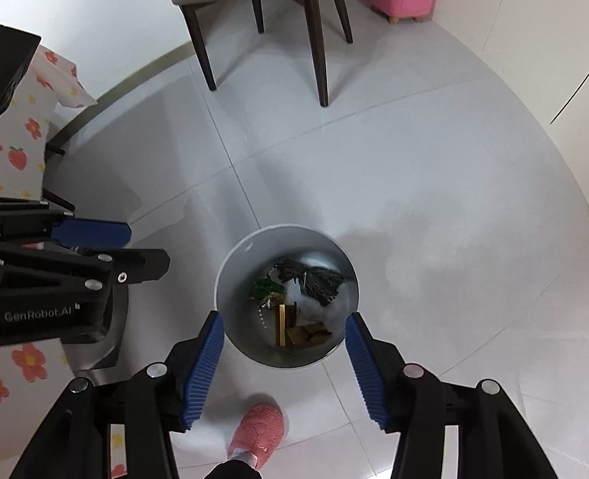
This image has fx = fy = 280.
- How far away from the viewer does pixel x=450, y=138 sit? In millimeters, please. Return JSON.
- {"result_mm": 731}
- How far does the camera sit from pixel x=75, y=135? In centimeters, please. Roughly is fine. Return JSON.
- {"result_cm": 98}
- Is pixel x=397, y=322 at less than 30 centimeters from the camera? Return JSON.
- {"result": false}
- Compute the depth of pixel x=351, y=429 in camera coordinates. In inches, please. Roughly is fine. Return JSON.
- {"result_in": 22}
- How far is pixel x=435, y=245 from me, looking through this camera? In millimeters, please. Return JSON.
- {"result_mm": 652}
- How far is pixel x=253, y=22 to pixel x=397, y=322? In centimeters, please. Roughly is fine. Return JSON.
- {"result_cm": 139}
